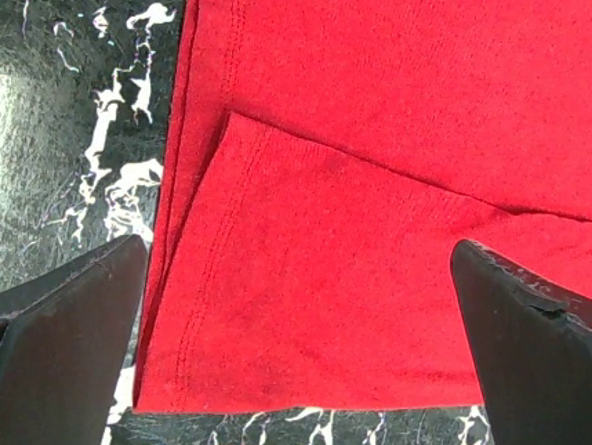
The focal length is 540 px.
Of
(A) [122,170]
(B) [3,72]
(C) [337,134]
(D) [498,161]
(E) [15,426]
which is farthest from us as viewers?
(D) [498,161]

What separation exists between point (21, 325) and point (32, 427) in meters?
0.019

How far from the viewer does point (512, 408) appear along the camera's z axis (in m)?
0.112

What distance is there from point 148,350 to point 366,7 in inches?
8.56

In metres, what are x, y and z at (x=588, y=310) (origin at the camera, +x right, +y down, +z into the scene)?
(0.053, 0.016, 0.097)

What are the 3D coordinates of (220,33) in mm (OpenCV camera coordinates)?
(-38, -94, 264)

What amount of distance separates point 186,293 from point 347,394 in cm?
12.3

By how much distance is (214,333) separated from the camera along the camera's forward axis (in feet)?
0.974

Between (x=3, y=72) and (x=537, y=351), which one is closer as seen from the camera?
(x=537, y=351)

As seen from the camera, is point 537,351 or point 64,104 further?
point 64,104

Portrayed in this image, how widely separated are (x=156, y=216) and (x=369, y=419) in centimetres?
19.6

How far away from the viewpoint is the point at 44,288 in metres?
0.104

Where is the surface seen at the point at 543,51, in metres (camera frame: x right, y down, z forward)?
(0.160, -0.110, 0.336)

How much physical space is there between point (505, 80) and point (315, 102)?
0.131 m

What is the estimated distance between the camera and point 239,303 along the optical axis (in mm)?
299

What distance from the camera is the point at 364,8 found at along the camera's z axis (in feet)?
0.945

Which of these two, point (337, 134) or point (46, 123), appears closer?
point (46, 123)

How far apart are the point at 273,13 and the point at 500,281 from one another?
203mm

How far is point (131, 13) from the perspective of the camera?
0.251m

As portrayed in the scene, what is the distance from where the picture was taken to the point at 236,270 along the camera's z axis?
295 millimetres

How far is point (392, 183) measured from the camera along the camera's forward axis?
31.7 centimetres

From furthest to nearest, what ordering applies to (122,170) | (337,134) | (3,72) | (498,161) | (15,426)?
(498,161), (337,134), (122,170), (3,72), (15,426)

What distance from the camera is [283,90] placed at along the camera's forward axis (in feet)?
0.927
